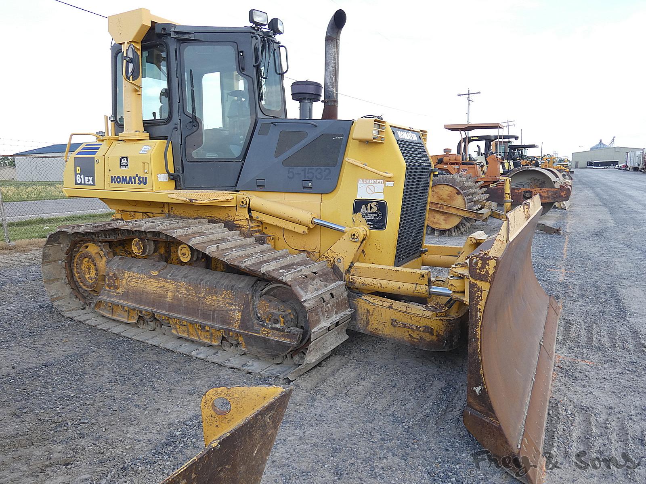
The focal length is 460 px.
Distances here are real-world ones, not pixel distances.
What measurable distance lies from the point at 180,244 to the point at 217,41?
208 cm

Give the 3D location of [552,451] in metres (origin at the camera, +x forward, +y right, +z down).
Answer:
(2.85, 1.42, 1.30)

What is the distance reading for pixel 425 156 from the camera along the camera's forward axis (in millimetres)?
4977

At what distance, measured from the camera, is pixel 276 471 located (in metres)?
2.73

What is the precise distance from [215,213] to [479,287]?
9.68ft

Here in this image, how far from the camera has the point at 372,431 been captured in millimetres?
3117

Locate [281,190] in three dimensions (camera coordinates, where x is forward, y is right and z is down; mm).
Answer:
(4590, -413, -514)

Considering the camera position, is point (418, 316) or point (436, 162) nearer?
point (418, 316)

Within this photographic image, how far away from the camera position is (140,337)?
465cm

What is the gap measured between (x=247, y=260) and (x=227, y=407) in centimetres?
205

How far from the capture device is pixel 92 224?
4.93 meters

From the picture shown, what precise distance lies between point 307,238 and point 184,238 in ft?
4.02

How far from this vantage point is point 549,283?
21.7 feet

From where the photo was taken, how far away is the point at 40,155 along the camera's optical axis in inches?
404

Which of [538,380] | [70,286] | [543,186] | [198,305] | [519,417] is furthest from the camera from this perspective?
[543,186]

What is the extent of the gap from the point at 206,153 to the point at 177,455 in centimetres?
299

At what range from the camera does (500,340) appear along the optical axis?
3145mm

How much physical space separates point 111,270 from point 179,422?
7.68ft

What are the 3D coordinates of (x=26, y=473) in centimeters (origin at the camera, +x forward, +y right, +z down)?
(273, -176, 138)

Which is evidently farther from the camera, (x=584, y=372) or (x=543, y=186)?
(x=543, y=186)

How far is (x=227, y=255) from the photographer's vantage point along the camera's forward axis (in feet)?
12.8

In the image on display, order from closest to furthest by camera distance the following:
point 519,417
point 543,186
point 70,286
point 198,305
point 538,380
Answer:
point 519,417 → point 538,380 → point 198,305 → point 70,286 → point 543,186

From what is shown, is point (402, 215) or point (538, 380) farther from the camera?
point (402, 215)
